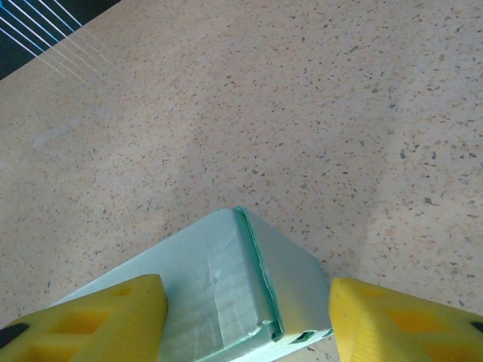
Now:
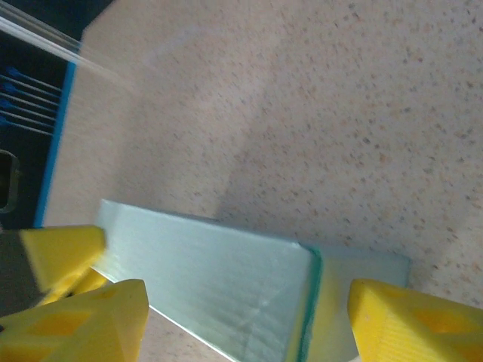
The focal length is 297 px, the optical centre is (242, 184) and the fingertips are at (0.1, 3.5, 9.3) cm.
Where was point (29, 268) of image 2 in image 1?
out of view
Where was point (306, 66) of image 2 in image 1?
[198, 122]
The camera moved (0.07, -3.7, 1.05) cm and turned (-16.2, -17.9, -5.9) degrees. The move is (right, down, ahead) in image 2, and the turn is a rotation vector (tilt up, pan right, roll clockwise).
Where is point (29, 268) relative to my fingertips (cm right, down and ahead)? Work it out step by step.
Match in image 1: out of view, so can't triangulate
Depth ~ 14.7 cm
Right of the camera ~ -10.7 cm
Down from the camera ~ 4.3 cm
From the fingertips = (right, down, depth) - fingertips = (-10.7, 4.3, 14.7) - (0.1, 3.5, 9.3) = (-10.8, 0.8, 5.4) cm
If I closed now, would that point be between the fingertips? no
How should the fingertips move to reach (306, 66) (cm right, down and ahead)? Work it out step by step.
Match in image 1: (198, 122)
Lens distortion: small
With the camera's turn undone = (198, 122) rotated by (16.2, 17.9, 5.9) degrees = (305, 25)
Parallax in y = 25 - 66 = -41 px
Pixels from centre = 25 - 184 = -159 px
Depth = (focal length * move down - pixels from centre * move ahead) / parallax = (297 * (-3.7) - (-159) * 1.05) / (-41) = (-1098.9 - (-166.95)) / (-41) = -931.95 / (-41) = 22.7 cm
Right of the camera = (x - centre x) * depth / focal length = (306 - 242) * 22.7 / 297 = 4.9 cm
Down from the camera = (y - centre y) * depth / focal length = (66 - 184) * 22.7 / 297 = -9.0 cm
From the fingertips = (right, down, depth) - fingertips = (4.9, -9.0, 22.7) - (0.1, 3.5, 9.3) = (4.8, -12.5, 13.4) cm
If I closed now, would that point be between the fingertips? no
